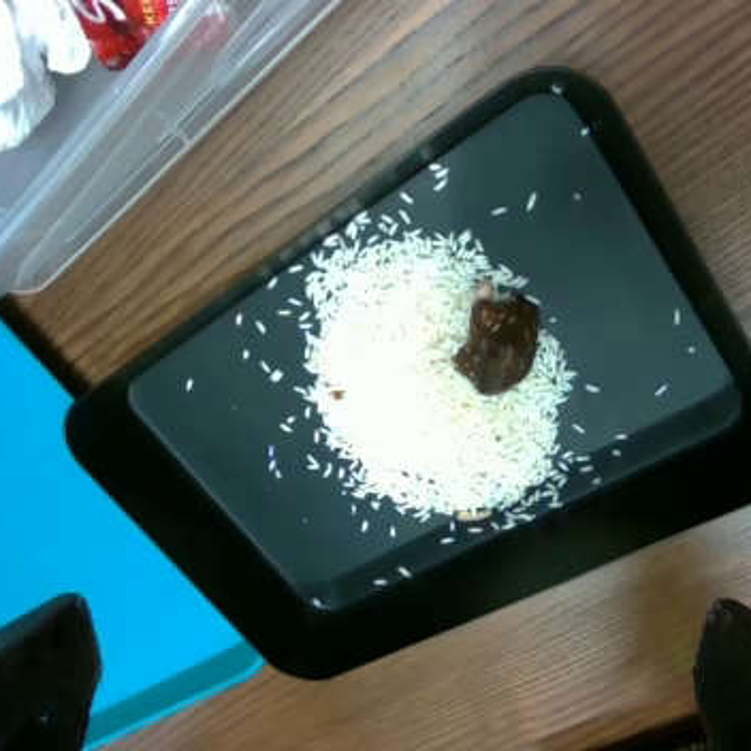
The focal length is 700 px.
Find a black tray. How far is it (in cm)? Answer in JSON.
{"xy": [336, 594], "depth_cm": 38.2}
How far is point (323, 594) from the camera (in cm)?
38.4
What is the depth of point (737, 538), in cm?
32.9
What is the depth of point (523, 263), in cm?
28.6
